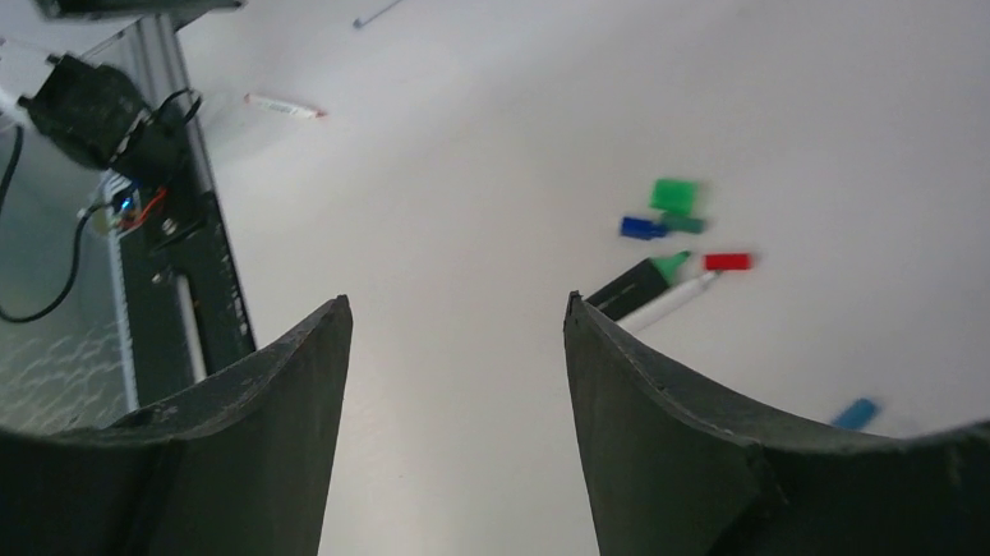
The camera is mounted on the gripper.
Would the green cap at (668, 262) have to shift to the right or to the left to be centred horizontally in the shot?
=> left
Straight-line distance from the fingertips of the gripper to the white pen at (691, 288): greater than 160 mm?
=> yep
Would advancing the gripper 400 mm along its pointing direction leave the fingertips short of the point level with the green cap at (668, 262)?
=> nope
